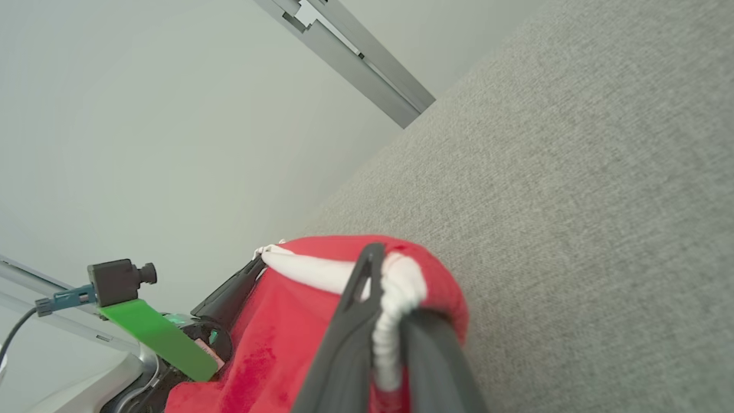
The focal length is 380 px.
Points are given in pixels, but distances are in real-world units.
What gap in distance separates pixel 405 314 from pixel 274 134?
63.6cm

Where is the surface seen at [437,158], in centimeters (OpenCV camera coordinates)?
(4.3, -2.9, 23.2)

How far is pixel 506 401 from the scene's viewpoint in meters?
0.111

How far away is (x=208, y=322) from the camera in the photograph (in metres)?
0.314

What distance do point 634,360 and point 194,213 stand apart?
833 millimetres

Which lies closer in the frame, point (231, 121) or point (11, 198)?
point (231, 121)

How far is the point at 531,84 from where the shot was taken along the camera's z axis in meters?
0.196

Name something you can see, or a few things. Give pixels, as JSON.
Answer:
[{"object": "garment", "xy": [253, 378]}]

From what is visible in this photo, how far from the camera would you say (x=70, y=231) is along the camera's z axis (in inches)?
34.00

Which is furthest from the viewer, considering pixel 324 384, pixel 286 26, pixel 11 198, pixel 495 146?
pixel 11 198

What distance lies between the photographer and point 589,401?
94 millimetres

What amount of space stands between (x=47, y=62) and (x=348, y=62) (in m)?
0.494

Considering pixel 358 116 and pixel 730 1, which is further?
pixel 358 116

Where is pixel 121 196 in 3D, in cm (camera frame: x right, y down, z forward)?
(-50.7, -2.0, 78.8)

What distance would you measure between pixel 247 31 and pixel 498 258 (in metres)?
0.554

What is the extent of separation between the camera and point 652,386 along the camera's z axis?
0.279ft

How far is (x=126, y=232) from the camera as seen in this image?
2.804 ft

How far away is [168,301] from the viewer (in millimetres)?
1013
